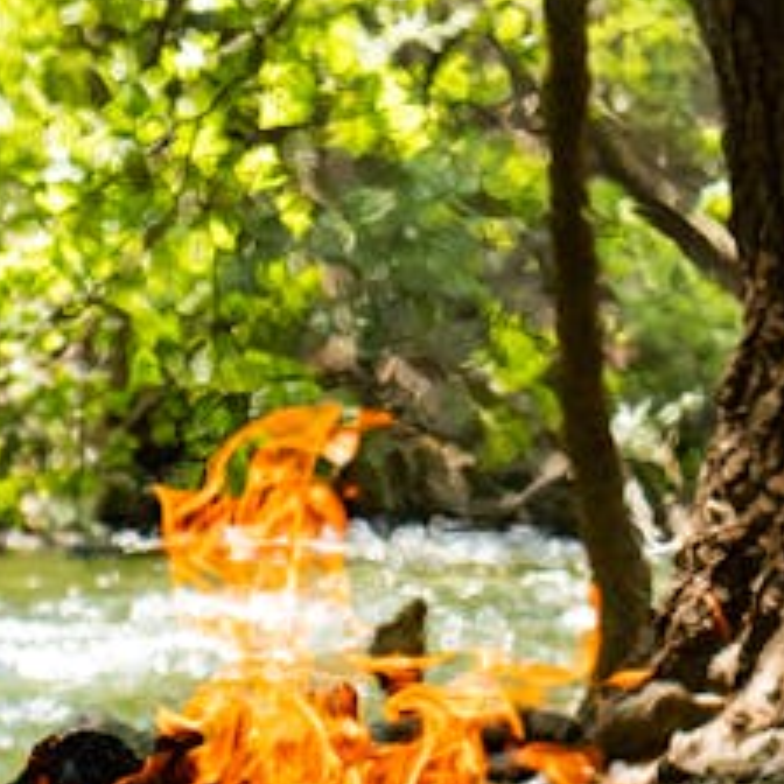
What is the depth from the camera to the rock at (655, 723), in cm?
817.2
